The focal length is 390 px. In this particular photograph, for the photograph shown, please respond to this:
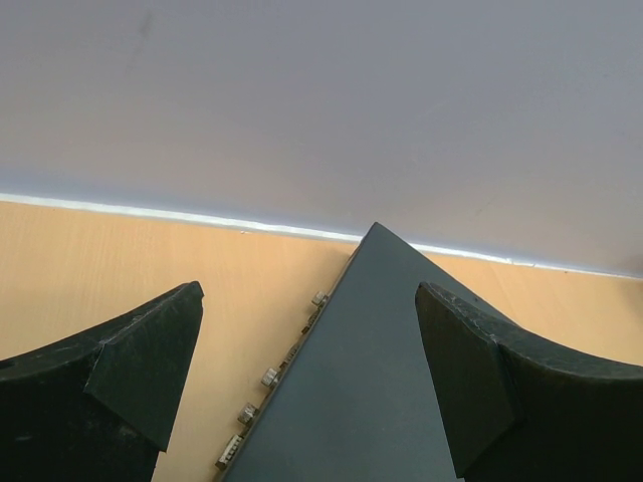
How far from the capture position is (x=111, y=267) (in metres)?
0.24

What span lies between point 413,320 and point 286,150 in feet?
0.47

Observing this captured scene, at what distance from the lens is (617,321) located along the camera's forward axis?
1.557ft

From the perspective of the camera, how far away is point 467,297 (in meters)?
0.30

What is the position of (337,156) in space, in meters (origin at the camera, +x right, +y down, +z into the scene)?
(0.009, -0.065, 0.281)

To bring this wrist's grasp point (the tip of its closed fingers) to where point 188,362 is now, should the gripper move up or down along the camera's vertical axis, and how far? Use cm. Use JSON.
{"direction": "down", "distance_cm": 2.4}

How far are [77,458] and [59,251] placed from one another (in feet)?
0.62

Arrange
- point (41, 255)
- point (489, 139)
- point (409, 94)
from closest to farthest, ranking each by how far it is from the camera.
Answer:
1. point (41, 255)
2. point (409, 94)
3. point (489, 139)

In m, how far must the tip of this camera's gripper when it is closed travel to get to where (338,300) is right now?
0.10

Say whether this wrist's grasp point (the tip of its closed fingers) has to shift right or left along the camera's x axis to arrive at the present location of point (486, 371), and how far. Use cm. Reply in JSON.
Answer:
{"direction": "right", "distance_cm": 4.2}

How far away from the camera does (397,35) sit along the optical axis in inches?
8.66

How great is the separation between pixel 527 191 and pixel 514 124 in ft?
0.31

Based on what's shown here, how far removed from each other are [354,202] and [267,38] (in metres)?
0.15

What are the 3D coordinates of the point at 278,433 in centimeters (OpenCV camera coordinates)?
(-2.1, 8.7, 18.2)

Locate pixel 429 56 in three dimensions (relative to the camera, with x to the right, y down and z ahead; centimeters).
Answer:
(6.3, -11.4, 23.4)

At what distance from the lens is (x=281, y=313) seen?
10.63 inches

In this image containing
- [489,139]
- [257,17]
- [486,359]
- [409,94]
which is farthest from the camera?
[489,139]

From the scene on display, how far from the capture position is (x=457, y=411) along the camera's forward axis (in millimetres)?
108

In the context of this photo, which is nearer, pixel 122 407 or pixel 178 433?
pixel 122 407

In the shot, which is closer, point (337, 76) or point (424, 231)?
point (337, 76)

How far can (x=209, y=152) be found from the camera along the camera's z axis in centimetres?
25.3

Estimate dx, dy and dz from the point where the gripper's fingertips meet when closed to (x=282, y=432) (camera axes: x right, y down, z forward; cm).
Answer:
(-1.4, 7.1, 3.4)

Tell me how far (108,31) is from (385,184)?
0.21m

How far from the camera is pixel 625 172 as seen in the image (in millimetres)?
361

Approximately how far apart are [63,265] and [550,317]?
44.1 centimetres

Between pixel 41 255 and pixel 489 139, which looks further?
pixel 489 139

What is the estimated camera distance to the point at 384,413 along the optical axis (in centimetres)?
21.2
